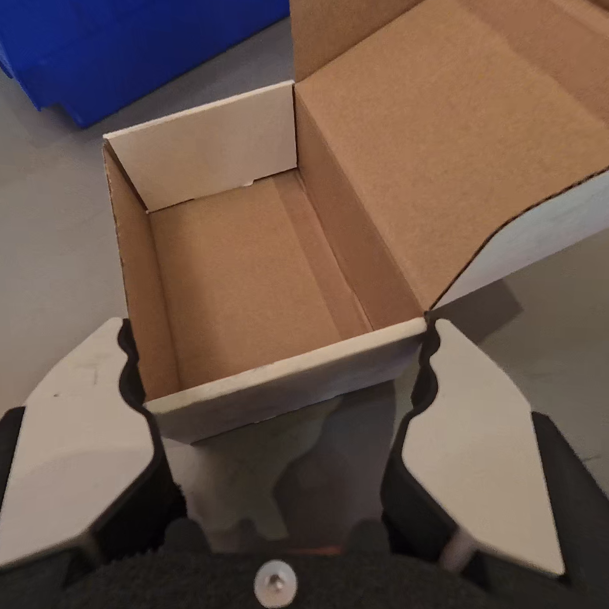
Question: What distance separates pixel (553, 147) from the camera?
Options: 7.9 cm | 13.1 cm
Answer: 13.1 cm

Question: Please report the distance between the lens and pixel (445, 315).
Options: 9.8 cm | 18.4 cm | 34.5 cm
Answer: 18.4 cm

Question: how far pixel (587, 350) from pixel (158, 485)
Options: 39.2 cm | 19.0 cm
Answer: 19.0 cm

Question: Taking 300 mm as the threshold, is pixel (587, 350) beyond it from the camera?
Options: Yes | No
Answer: No

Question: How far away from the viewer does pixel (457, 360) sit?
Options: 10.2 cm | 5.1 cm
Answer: 10.2 cm

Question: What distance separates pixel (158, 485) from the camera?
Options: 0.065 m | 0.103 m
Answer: 0.065 m

